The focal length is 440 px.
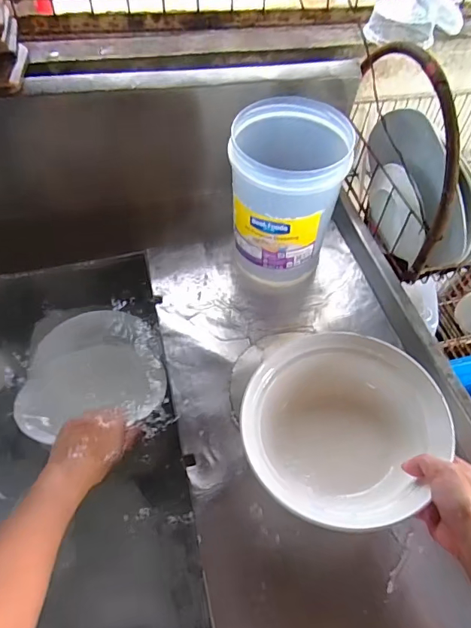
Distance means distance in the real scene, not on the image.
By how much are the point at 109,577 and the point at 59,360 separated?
0.291 m

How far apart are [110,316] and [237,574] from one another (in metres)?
0.387

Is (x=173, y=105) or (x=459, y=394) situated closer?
(x=459, y=394)

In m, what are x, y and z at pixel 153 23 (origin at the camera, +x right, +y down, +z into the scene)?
(-0.128, -0.455, 0.697)

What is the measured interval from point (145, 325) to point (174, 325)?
0.143 feet

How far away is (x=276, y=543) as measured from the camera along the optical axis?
499mm

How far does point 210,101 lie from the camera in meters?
0.768

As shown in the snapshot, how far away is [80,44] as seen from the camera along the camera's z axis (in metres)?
0.650

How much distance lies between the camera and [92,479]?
1.622ft

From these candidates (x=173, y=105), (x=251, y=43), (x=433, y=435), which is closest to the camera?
(x=433, y=435)

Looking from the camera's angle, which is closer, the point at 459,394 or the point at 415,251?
the point at 459,394

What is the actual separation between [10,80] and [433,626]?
84.1cm

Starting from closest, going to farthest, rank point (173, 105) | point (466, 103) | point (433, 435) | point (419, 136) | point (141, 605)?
point (433, 435), point (141, 605), point (419, 136), point (173, 105), point (466, 103)

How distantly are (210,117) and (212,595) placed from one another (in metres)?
0.716

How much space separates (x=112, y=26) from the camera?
68.6 cm

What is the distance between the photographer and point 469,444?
553 mm

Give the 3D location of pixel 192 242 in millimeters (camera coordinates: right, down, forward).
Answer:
(-72, -120, 751)

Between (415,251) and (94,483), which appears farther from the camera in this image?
(415,251)

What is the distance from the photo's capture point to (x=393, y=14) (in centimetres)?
74.4

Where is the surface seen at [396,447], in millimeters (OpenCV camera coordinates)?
(190, 157, 524)

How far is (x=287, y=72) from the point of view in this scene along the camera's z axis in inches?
27.03

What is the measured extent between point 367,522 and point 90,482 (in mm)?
296

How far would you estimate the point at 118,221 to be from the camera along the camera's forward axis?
0.857 m
